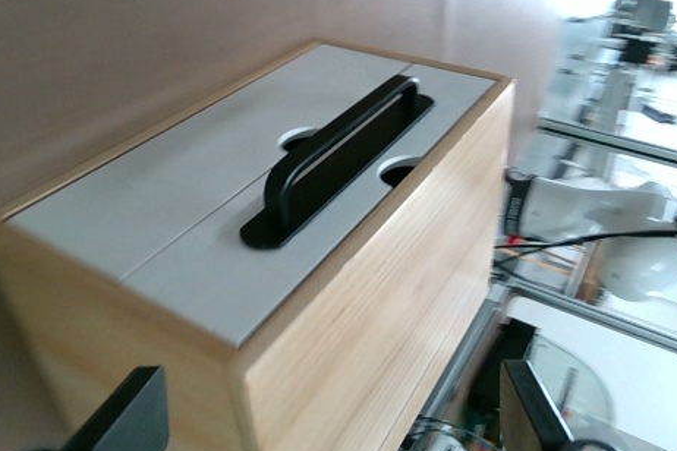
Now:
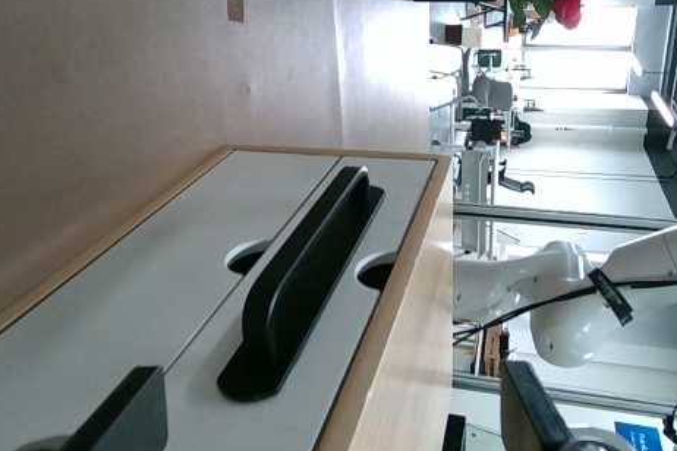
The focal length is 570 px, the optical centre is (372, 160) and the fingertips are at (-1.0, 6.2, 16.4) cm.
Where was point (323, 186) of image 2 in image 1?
[372, 89]
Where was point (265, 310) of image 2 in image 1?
[281, 184]
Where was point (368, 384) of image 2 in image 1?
[349, 257]
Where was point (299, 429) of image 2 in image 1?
[287, 276]
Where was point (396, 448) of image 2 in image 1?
[387, 314]
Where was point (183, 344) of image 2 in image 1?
[226, 198]
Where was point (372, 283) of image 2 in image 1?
[390, 180]
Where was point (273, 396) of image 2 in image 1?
[276, 249]
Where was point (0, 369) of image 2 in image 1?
[102, 190]
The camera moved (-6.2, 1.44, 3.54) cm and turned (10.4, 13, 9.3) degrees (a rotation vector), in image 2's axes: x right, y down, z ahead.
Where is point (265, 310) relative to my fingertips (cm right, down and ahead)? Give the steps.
Same point in image 1: (281, 184)
Lens distortion: small
With the camera's turn undone = (281, 184) rotated by (-10.4, -13, -9.3) degrees = (151, 322)
Shift in x = 151 - 265 = -114 px
Pixels from centre = 151 - 372 = -221 px
Depth = (focal length * move right - pixels from centre * move ahead) / shift = (570 * (-6.2) - (-221) * 3.54) / (-114) = (-3534 - (-782.34)) / (-114) = -2751.66 / (-114) = 24.1 cm
Right of the camera = (x - centre x) * depth / focal length = (265 - 372) * 24.1 / 570 = -4.5 cm
Down from the camera = (y - centre y) * depth / focal length = (310 - 160) * 24.1 / 570 = 6.3 cm
From the fingertips = (right, down, depth) - fingertips = (-4.5, 6.3, 24.1) - (-1.0, 6.2, 16.4) = (-3.5, 0.1, 7.7) cm
If I closed now, would that point be between the fingertips? no
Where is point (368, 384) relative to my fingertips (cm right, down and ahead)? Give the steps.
Same point in image 1: (349, 257)
Lens distortion: small
With the camera's turn undone = (349, 257) rotated by (-10.4, -13, -9.3) degrees = (238, 387)
Shift in x = 238 - 368 = -130 px
Pixels from centre = 238 - 372 = -134 px
Depth = (focal length * move right - pixels from centre * move ahead) / shift = (570 * (-6.2) - (-134) * 3.54) / (-130) = (-3534 - (-474.36)) / (-130) = -3059.64 / (-130) = 23.5 cm
Right of the camera = (x - centre x) * depth / focal length = (368 - 372) * 23.5 / 570 = -0.2 cm
Down from the camera = (y - centre y) * depth / focal length = (384 - 160) * 23.5 / 570 = 9.2 cm
From the fingertips = (right, down, depth) - fingertips = (-0.2, 9.2, 23.5) - (-1.0, 6.2, 16.4) = (0.8, 3.0, 7.1) cm
If I closed now, would that point be between the fingertips? no
